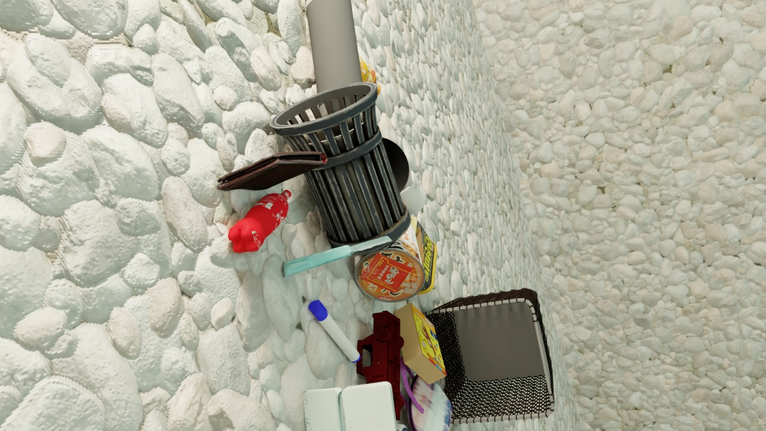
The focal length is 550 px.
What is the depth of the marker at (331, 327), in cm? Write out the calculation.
Edge pixels: (311, 301), (357, 362)
Actual span across the view ≈ 11.9 cm
Apparent span = √((357 - 311)² + (362 - 301)²) = 76 px
Distance from the camera = focal length · actual span / apparent span = 550 · 11.9 / 76 = 86.1 cm
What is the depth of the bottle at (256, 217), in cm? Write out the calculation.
Edge pixels: (232, 250), (291, 193)
Actual span across the view ≈ 10.8 cm
Apparent span = √((291 - 232)² + (250 - 193)²) = 82 px
Distance from the camera = focal length · actual span / apparent span = 550 · 10.8 / 82 = 72.4 cm
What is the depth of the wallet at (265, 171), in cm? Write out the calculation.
Edge pixels: (222, 190), (316, 151)
Actual span across the view ≈ 13.1 cm
Apparent span = √((316 - 222)² + (190 - 151)²) = 102 px
Distance from the camera = focal length · actual span / apparent span = 550 · 13.1 / 102 = 70.6 cm
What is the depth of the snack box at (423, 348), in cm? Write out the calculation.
Edge pixels: (408, 303), (430, 383)
Actual span across the view ≈ 15.9 cm
Apparent span = √((430 - 408)² + (383 - 303)²) = 83 px
Distance from the camera = focal length · actual span / apparent span = 550 · 15.9 / 83 = 105.4 cm
